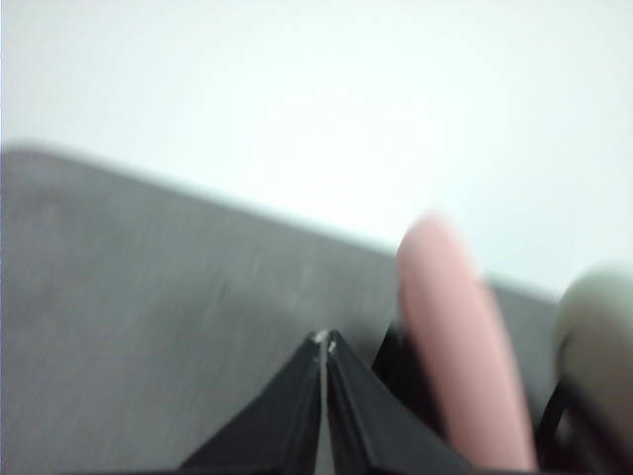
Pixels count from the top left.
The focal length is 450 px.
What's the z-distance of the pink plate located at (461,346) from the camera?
Close to 0.232 metres.
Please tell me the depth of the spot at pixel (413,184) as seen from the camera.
Roughly 0.735 metres from the viewpoint.
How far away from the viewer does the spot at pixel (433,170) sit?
0.726 metres or so.
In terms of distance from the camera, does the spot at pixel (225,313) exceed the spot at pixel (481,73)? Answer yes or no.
No.
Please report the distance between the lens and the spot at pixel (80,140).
Around 0.704 metres.
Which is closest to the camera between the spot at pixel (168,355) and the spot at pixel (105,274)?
The spot at pixel (168,355) is closer to the camera.
